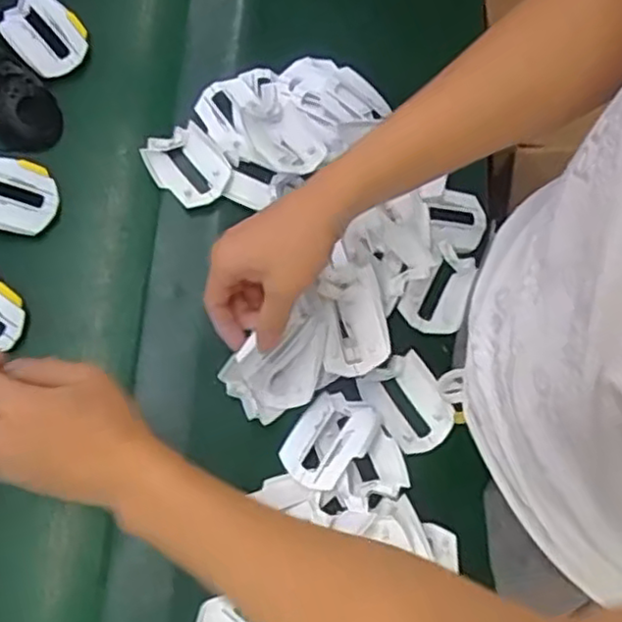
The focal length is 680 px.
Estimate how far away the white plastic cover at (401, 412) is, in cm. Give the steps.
Edge pixels: (380, 367), (438, 446)
Actual size ~ 8.1 cm
Apparent size = sqrt((438 - 380)**2 + (446 - 367)**2) = 98 px
Distance = focal length * actual size / apparent size = 680 * 8.1 / 98 = 56.2 cm
